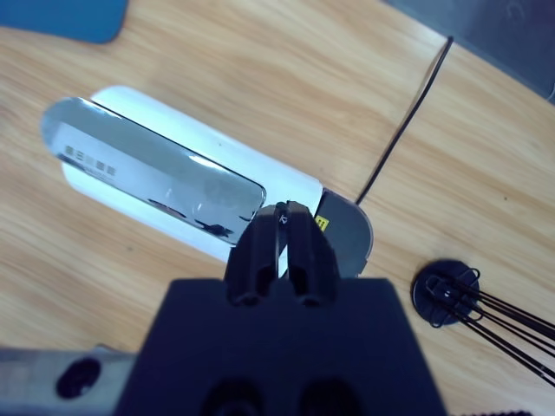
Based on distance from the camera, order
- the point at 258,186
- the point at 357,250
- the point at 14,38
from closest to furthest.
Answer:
the point at 258,186 → the point at 357,250 → the point at 14,38

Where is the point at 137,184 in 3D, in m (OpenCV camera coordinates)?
(-0.108, -0.026, 0.189)

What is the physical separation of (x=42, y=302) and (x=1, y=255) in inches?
4.14

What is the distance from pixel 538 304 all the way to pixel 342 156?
0.422m

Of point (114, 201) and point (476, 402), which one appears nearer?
point (114, 201)

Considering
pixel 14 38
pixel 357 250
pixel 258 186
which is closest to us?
pixel 258 186

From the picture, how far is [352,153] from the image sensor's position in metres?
0.404

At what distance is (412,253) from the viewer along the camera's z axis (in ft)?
1.374

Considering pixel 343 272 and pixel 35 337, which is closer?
pixel 343 272

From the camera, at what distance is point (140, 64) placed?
390 mm

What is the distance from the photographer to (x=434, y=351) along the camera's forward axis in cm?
43.3

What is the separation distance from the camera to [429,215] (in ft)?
1.357

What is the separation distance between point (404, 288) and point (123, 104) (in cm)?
44.1

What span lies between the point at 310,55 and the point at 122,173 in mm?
337

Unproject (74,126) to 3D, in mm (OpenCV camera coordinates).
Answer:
(-150, -67, 182)

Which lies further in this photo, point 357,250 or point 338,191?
point 338,191

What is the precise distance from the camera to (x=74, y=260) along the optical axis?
411 millimetres

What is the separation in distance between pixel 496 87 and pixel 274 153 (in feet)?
1.199

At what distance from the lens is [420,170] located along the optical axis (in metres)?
0.407

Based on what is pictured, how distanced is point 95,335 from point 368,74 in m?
0.607

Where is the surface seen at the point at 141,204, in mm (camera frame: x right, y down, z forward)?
(-107, -11, 194)

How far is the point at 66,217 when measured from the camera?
15.97 inches

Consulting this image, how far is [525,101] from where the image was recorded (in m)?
0.399
